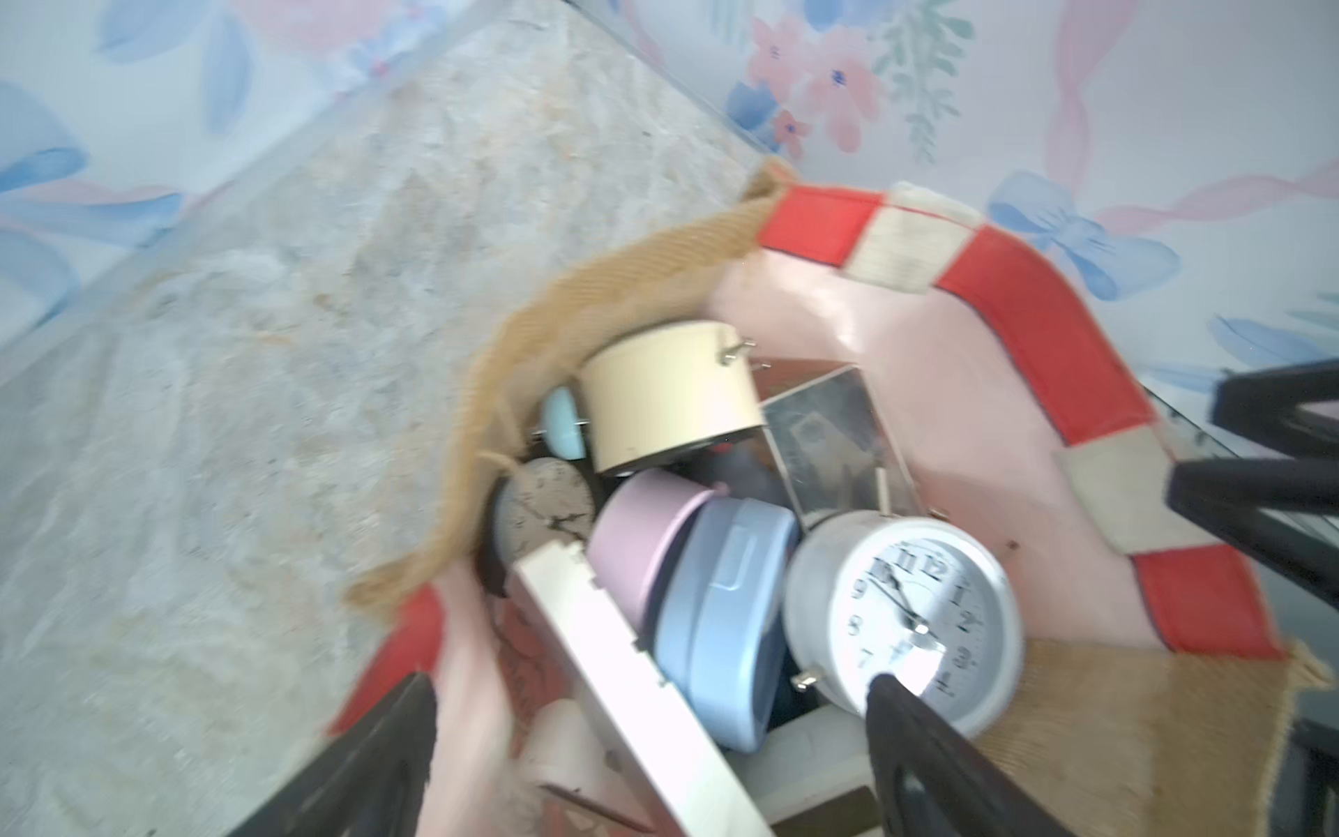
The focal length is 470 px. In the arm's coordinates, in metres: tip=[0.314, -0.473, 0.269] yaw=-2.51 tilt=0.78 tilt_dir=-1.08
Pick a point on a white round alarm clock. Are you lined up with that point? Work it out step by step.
White round alarm clock: pixel (906, 614)
Spot straight below the gripper: (629, 638)
Offset right in the picture ~ 0.115 m
Offset up in the picture ~ 0.006 m
Picture right, in the arm's axes = (cos(yaw), sin(yaw)) = (cos(-2.51), sin(-2.51)) = (-0.807, -0.590)
Picture up, in the arm's axes = (-sin(yaw), cos(yaw)) = (0.590, -0.807)
Move = offset right * picture right + offset up * picture up = 0.115 * (-0.807, -0.590) + 0.006 * (0.590, -0.807) = (-0.089, -0.073) m
Target = tip + move = (0.314, -0.473) + (-0.089, -0.073) = (0.225, -0.546) m
Length of the move = sqrt((-0.089)**2 + (-0.073)**2) = 0.115 m
Lined up (within 0.02 m)? 0.115 >= 0.02, so no
